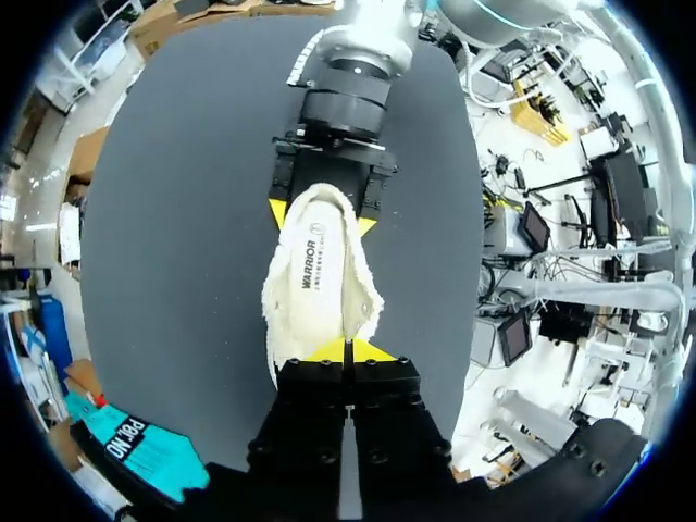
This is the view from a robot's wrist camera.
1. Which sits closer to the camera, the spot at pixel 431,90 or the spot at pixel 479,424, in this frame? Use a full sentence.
Of the two, the spot at pixel 431,90 and the spot at pixel 479,424, the one nearest the camera is the spot at pixel 431,90.
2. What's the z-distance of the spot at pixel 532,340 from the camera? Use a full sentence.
The distance between the camera and the spot at pixel 532,340 comes out to 84.8 centimeters.
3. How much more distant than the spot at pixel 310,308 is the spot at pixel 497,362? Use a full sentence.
With the spot at pixel 310,308 set to zero depth, the spot at pixel 497,362 sits at 60.5 centimeters.
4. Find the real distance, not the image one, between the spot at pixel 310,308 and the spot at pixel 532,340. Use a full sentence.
The vector from the spot at pixel 310,308 to the spot at pixel 532,340 has a length of 121.9 centimeters.
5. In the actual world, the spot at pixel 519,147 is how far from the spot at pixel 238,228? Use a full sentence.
The estimated distance from the spot at pixel 238,228 to the spot at pixel 519,147 is 206.7 centimeters.
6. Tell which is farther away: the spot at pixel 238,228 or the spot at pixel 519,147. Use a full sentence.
Comparing the spot at pixel 519,147 and the spot at pixel 238,228, the more distant object is the spot at pixel 519,147.
